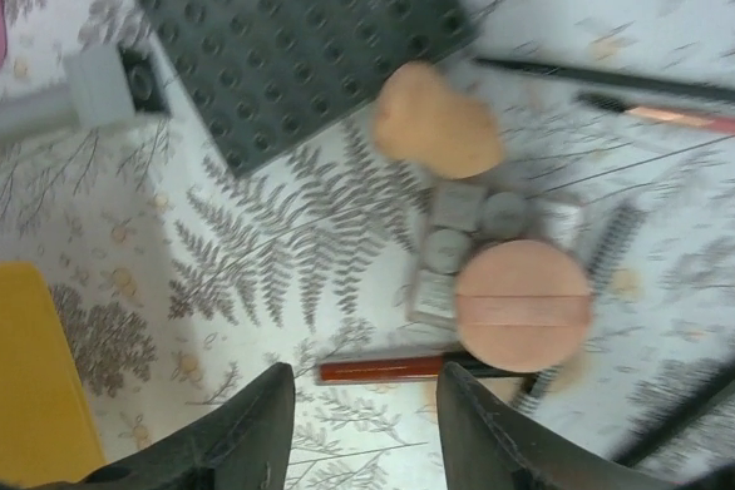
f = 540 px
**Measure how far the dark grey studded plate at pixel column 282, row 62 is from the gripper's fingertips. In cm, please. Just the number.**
16.0

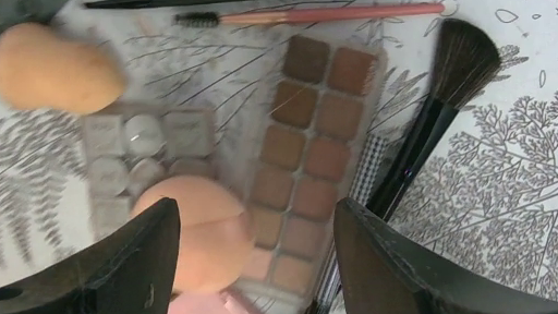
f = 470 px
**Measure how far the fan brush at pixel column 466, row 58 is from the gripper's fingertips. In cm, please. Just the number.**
11.5

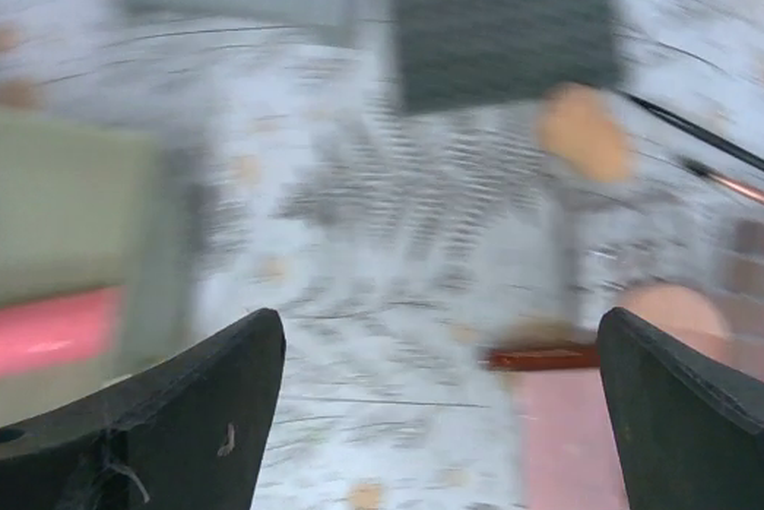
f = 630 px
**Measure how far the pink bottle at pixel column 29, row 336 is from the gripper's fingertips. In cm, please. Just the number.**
25.4

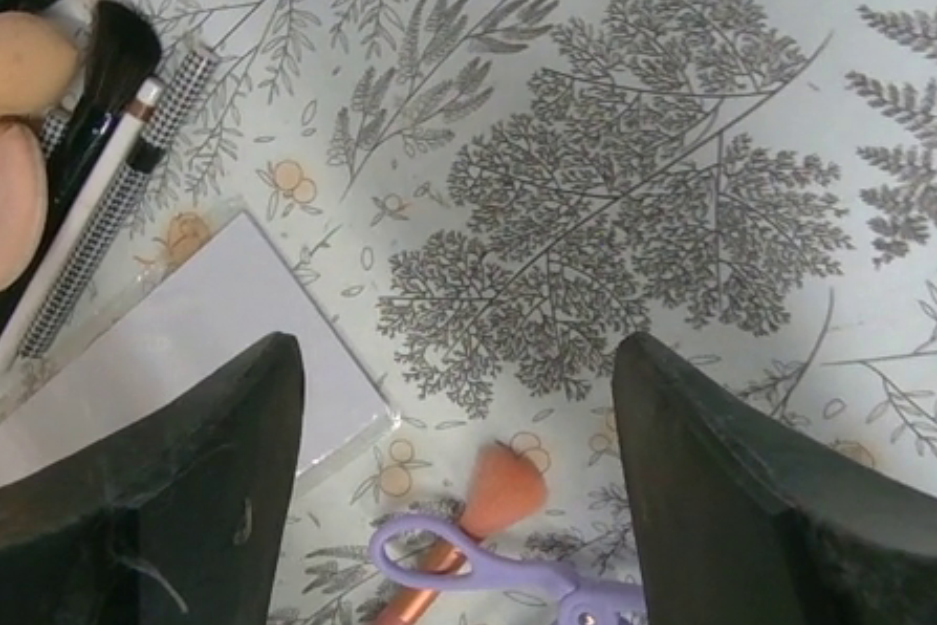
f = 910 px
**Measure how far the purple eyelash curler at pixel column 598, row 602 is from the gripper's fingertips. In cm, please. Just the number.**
15.4

